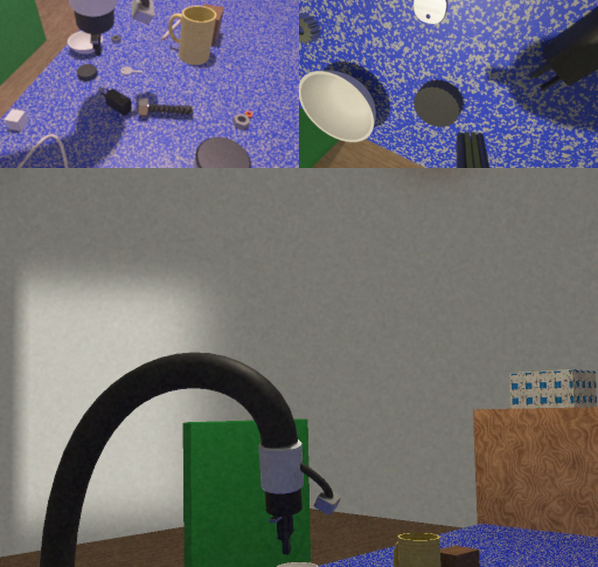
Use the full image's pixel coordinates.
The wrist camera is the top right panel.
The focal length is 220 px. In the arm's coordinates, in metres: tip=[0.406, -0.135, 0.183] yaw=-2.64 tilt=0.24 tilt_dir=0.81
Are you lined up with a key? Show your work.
Key: pixel (430, 2)
Where the gripper would land: (487, 70)
Error right in the image ≈ -0.048 m
Error up in the image ≈ 0.052 m
Image right, in the arm's axes = (cos(yaw), sin(yaw)) = (cos(-2.64), sin(-2.64)) = (-0.877, -0.481)
Image up, in the arm's axes = (-sin(yaw), cos(yaw)) = (0.481, -0.877)
Move = error right × image right + error up × image up = -0.048 × (-0.877, -0.481) + 0.052 × (0.481, -0.877) = (0.067, -0.023) m
Goal = tip + move = (0.406, -0.135) + (0.067, -0.023) = (0.473, -0.158) m
Length of the move = √(0.067² + (-0.023)²) = 0.071 m
Lined up (within 0.02 m)? 0.071 ≥ 0.02, so no
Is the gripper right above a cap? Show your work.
Cap: pixel (438, 103)
Where the gripper would land: (487, 70)
Error right in the image ≈ -0.039 m
Error up in the image ≈ -0.032 m
Image right, in the arm's axes = (cos(yaw), sin(yaw)) = (cos(-2.64), sin(-2.64)) = (-0.877, -0.481)
Image up, in the arm's axes = (-sin(yaw), cos(yaw)) = (0.481, -0.877)
Move = error right × image right + error up × image up = -0.039 × (-0.877, -0.481) + (-0.032) × (0.481, -0.877) = (0.019, 0.047) m
Goal = tip + move = (0.406, -0.135) + (0.019, 0.047) = (0.425, -0.088) m
Length of the move = √(0.019² + 0.047²) = 0.051 m
Lined up (within 0.02 m)? 0.051 ≥ 0.02, so no
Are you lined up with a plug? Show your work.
Plug: pixel (591, 44)
Where the gripper would land: (487, 70)
Error right in the image ≈ 0.059 m
Error up in the image ≈ 0.041 m
Image right, in the arm's axes = (cos(yaw), sin(yaw)) = (cos(-2.64), sin(-2.64)) = (-0.877, -0.481)
Image up, in the arm's axes = (-sin(yaw), cos(yaw)) = (0.481, -0.877)
Move = error right × image right + error up × image up = 0.059 × (-0.877, -0.481) + 0.041 × (0.481, -0.877) = (-0.032, -0.064) m
Goal = tip + move = (0.406, -0.135) + (-0.032, -0.064) = (0.374, -0.199) m
Length of the move = √((-0.032)² + (-0.064)²) = 0.072 m
Lined up (within 0.02 m)? 0.072 ≥ 0.02, so no
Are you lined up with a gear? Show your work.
Gear: pixel (307, 25)
Where the gripper would land: (487, 70)
Error right in the image ≈ -0.164 m
Error up in the image ≈ 0.027 m
Image right, in the arm's axes = (cos(yaw), sin(yaw)) = (cos(-2.64), sin(-2.64)) = (-0.877, -0.481)
Image up, in the arm's axes = (-sin(yaw), cos(yaw)) = (0.481, -0.877)
Move = error right × image right + error up × image up = -0.164 × (-0.877, -0.481) + 0.027 × (0.481, -0.877) = (0.157, 0.055) m
Goal = tip + move = (0.406, -0.135) + (0.157, 0.055) = (0.563, -0.080) m
Length of the move = √(0.157² + 0.055²) = 0.166 m
Lined up (within 0.02 m)? 0.166 ≥ 0.02, so no
